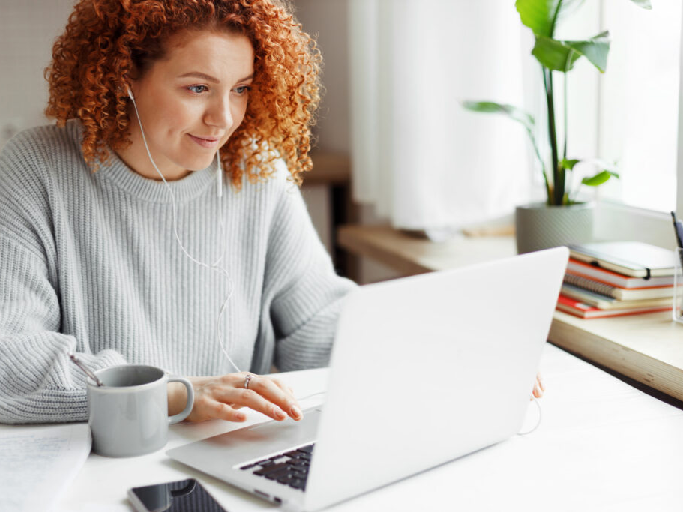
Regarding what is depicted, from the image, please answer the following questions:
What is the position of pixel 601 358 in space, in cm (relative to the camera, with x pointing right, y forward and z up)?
(40, 117, -16)

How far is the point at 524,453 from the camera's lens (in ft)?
2.72

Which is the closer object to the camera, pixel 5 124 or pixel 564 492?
pixel 564 492

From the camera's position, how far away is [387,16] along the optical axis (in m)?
2.00

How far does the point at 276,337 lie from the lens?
141cm

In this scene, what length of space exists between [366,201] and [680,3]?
3.52 ft

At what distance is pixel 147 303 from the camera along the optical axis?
1250 millimetres

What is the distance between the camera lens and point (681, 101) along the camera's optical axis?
133 cm

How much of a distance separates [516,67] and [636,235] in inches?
20.6

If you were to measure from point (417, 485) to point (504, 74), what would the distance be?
1.30 metres

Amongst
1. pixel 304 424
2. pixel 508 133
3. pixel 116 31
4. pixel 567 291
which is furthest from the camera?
pixel 508 133

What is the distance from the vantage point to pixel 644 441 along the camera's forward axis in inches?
33.6

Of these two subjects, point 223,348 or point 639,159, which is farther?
point 639,159

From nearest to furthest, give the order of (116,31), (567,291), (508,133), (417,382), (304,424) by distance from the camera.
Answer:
(417,382)
(304,424)
(116,31)
(567,291)
(508,133)

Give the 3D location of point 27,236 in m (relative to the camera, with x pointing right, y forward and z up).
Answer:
(-0.46, 1.12, 0.03)

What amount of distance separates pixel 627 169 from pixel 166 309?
1020mm

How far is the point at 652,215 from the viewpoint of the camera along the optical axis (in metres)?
1.53

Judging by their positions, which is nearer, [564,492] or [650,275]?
[564,492]

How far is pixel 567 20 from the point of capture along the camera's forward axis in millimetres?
1764

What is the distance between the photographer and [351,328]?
0.63 metres

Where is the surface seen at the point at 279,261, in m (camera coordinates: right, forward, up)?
(-0.11, 1.35, -0.01)

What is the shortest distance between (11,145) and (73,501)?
674mm

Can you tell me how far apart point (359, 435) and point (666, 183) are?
1.07 m
